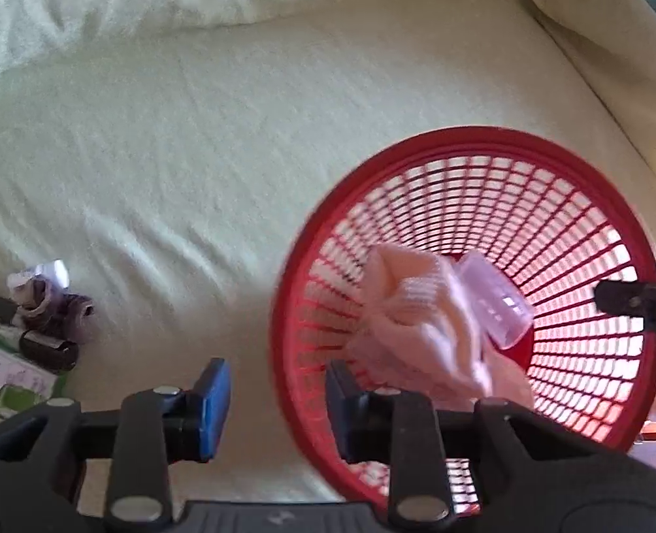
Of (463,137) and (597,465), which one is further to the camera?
(463,137)

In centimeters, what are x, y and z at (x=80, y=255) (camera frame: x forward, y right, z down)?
(37.0, -20.5, -0.9)

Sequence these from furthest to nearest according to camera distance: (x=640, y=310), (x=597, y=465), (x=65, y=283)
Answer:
(x=65, y=283) > (x=640, y=310) > (x=597, y=465)

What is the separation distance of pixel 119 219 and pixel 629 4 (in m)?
0.748

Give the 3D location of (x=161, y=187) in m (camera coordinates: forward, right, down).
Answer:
(0.403, -0.144, -0.068)

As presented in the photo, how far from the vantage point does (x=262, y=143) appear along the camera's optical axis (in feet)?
1.457

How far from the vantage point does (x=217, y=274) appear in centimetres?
39.1

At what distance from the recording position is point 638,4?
54.8 cm

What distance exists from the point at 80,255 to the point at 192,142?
0.145 metres

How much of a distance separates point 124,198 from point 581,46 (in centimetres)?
71.1

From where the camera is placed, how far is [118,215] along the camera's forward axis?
1.265 ft

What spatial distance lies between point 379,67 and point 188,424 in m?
0.507

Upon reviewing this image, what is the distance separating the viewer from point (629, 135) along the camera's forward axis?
0.649m

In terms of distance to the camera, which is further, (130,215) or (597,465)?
(130,215)

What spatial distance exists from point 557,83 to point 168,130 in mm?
551

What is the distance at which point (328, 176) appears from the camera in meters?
0.451

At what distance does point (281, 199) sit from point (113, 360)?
0.653 ft

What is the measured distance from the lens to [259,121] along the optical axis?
452 millimetres

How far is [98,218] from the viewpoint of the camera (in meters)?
0.381

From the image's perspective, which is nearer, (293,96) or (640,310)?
(640,310)

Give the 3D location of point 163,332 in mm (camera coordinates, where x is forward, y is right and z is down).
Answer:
(366, -128, 53)

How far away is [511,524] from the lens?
0.058 metres

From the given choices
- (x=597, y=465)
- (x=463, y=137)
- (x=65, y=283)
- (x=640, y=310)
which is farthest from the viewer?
(x=65, y=283)
